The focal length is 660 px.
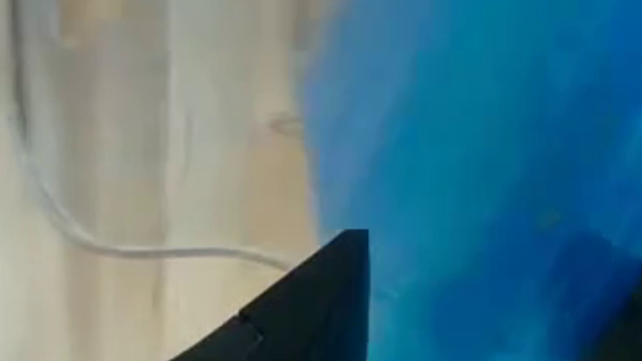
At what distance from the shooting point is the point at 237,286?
0.900 feet

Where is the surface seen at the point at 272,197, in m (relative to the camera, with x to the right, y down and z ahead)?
(-0.017, 0.006, 0.258)

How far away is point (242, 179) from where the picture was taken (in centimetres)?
26.3

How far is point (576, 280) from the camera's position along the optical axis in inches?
3.42

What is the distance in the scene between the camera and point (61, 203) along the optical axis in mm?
317

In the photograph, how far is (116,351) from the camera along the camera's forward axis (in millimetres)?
317

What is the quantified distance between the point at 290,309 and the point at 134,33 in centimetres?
22.4

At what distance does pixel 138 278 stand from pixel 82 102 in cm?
7.9

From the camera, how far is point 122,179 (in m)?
0.295

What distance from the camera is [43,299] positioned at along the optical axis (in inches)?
13.22

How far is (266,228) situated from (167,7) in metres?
0.095

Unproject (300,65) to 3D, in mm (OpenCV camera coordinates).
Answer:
(-7, -41, 240)

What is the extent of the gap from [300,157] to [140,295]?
106 mm

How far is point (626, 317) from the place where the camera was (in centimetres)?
8.1
